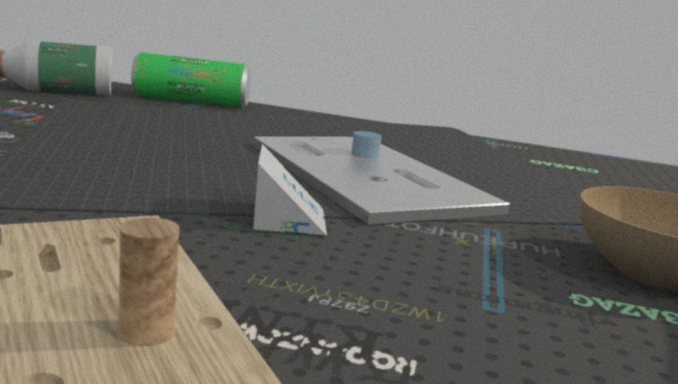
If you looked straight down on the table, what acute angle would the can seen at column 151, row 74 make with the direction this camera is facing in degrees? 88 deg
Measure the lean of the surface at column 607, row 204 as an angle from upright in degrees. 20 deg
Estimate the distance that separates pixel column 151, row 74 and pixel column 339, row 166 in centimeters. 33.8 cm
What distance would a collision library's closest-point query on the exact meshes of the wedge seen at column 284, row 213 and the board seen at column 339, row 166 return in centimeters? 1.6 cm
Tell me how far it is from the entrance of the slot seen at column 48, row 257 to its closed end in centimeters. 0.7 cm
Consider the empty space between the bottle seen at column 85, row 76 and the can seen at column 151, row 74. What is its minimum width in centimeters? 2.3 cm
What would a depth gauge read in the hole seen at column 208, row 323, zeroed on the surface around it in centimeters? 0.3 cm
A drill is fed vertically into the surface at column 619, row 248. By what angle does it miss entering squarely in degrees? 60 deg
